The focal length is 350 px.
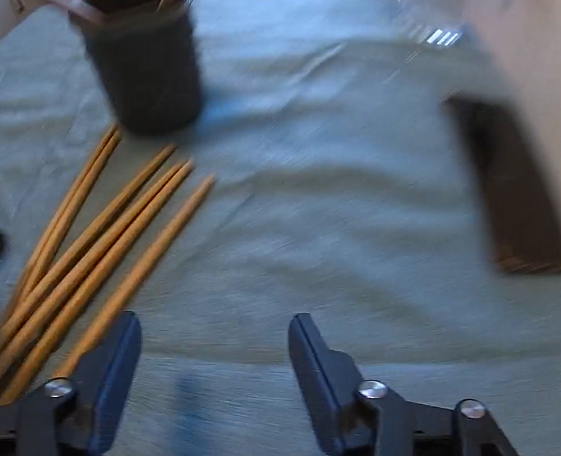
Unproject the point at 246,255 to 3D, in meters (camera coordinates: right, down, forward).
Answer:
(-0.018, 0.015, 0.193)

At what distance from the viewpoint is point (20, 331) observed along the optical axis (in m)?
0.153

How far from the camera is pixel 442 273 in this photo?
0.189 m

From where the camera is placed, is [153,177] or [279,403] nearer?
[279,403]

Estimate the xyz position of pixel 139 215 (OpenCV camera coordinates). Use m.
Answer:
(-0.084, -0.008, 0.200)

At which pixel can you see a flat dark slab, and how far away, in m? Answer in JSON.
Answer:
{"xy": [513, 188], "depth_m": 0.214}

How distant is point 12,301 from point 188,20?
212mm

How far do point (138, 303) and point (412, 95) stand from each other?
26.3cm

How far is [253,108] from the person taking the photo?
0.257m

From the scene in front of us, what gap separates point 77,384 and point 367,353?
0.135 metres

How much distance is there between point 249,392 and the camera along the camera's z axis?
0.153 m

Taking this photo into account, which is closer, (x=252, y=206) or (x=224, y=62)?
(x=252, y=206)

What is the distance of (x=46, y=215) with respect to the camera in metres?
0.202

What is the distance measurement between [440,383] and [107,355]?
155 millimetres

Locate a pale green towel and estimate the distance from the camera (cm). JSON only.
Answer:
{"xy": [334, 233], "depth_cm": 20.1}

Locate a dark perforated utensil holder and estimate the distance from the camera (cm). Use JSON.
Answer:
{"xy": [145, 60], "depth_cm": 18.8}

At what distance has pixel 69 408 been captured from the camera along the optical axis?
63 mm

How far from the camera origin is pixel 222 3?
372 millimetres

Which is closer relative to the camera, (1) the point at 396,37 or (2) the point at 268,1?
(1) the point at 396,37

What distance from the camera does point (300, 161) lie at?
0.751ft
